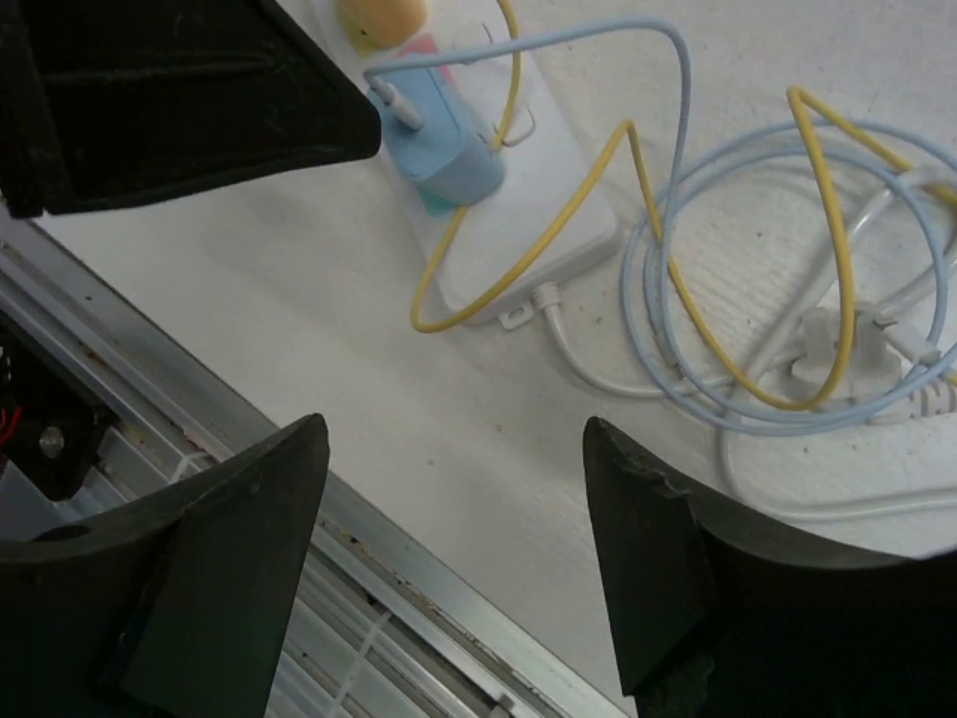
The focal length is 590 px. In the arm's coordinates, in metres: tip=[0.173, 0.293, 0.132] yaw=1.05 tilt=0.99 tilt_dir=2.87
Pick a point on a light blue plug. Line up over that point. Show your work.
Light blue plug: pixel (446, 157)
Spot straight below the gripper: (561, 419)
Error right in the image ≈ -0.019 m
Error up in the image ≈ 0.090 m
Image right, in the arm's axes = (cos(yaw), sin(yaw)) = (cos(1.05), sin(1.05)) = (0.498, 0.867)
Image up, in the arm's axes = (-sin(yaw), cos(yaw)) = (-0.867, 0.498)
Move = error right × image right + error up × image up = -0.019 × (0.498, 0.867) + 0.090 × (-0.867, 0.498) = (-0.087, 0.028) m
New position = tip + move = (0.173, 0.293) + (-0.087, 0.028) = (0.086, 0.321) m
Distance to move = √((-0.087)² + 0.028²) = 0.091 m
Lined up to begin with (within 0.02 m)? 0.091 ≥ 0.02, so no
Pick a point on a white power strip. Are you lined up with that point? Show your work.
White power strip: pixel (546, 168)
Spot straight below the gripper: (561, 419)
Error right in the image ≈ 0.004 m
Error up in the image ≈ 0.100 m
Image right, in the arm's axes = (cos(yaw), sin(yaw)) = (cos(1.05), sin(1.05)) = (0.498, 0.867)
Image up, in the arm's axes = (-sin(yaw), cos(yaw)) = (-0.867, 0.498)
Move = error right × image right + error up × image up = 0.004 × (0.498, 0.867) + 0.100 × (-0.867, 0.498) = (-0.085, 0.053) m
New position = tip + move = (0.173, 0.293) + (-0.085, 0.053) = (0.088, 0.346) m
Distance to move = √((-0.085)² + 0.053²) = 0.100 m
Lined up (within 0.02 m)? 0.100 ≥ 0.02, so no
